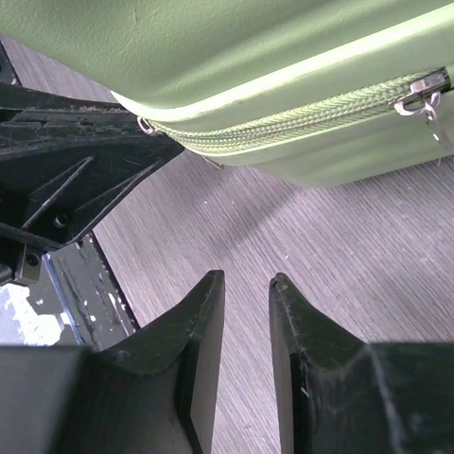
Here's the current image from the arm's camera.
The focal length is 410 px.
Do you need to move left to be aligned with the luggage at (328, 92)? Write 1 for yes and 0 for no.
0
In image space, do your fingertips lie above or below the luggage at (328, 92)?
below
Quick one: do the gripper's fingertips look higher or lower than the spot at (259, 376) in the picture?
higher
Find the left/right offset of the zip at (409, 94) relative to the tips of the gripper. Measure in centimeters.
right: 4.3 centimetres
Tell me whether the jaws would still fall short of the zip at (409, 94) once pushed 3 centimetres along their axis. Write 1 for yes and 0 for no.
0
